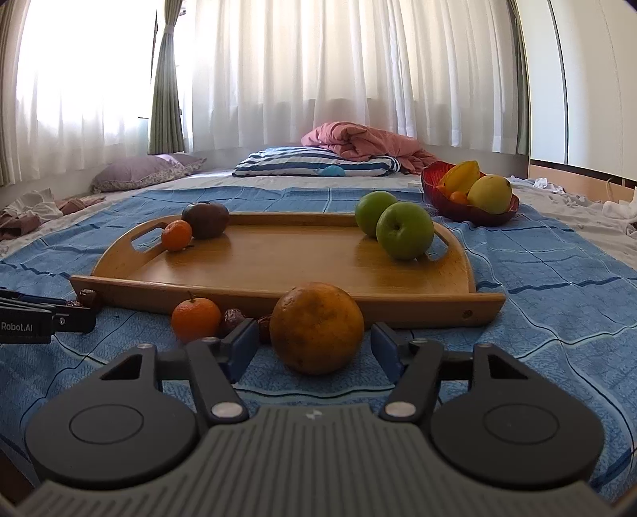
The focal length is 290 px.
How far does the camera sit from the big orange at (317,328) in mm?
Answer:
147
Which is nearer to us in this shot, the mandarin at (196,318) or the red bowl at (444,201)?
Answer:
mandarin
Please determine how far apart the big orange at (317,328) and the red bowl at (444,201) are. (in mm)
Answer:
440
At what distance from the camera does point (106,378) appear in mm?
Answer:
64
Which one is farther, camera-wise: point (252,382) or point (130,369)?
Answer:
point (252,382)
